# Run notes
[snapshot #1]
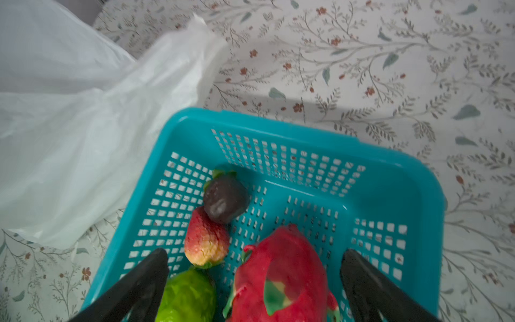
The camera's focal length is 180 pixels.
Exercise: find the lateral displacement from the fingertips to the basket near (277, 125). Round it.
Right by 2 cm

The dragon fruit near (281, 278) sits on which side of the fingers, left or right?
Right

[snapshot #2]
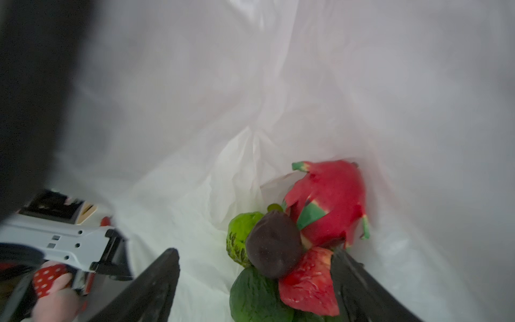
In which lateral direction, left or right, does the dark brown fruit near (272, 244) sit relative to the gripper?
Right

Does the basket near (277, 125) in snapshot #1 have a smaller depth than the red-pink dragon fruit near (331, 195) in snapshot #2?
Yes

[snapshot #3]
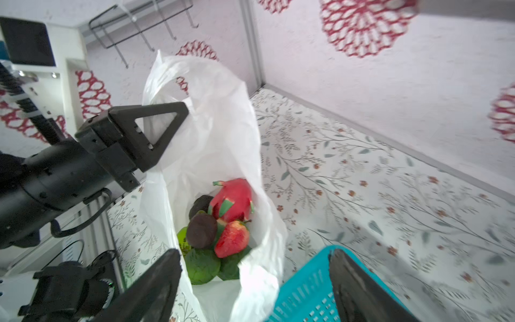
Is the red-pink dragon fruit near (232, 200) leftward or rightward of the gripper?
Left

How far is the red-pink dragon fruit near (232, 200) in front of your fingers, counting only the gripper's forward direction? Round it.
25 cm

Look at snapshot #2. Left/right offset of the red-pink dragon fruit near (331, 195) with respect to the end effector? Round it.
Right by 9 cm

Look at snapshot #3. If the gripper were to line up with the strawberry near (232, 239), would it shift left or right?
Left

